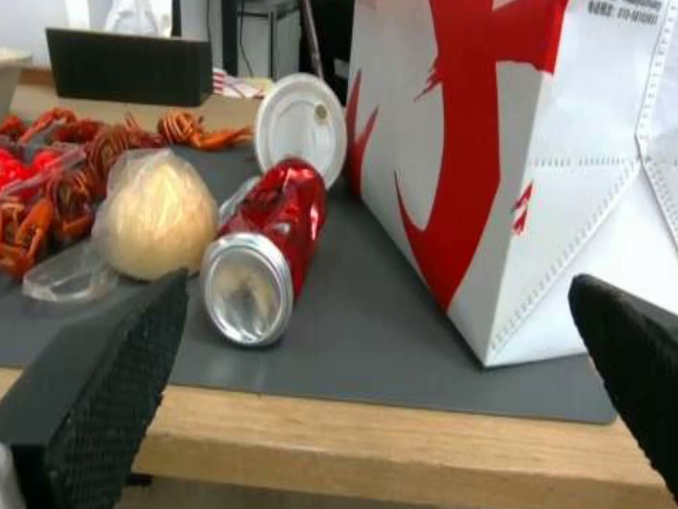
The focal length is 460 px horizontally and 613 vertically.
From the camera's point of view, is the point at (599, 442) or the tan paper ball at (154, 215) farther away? It's the tan paper ball at (154, 215).
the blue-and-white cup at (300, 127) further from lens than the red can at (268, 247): yes
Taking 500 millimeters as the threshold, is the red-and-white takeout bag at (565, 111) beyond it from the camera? no
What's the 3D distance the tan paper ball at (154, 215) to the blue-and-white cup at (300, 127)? ~171 millimeters
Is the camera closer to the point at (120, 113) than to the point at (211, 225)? no
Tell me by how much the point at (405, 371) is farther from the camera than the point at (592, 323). The point at (405, 371) is farther by 161 millimeters.
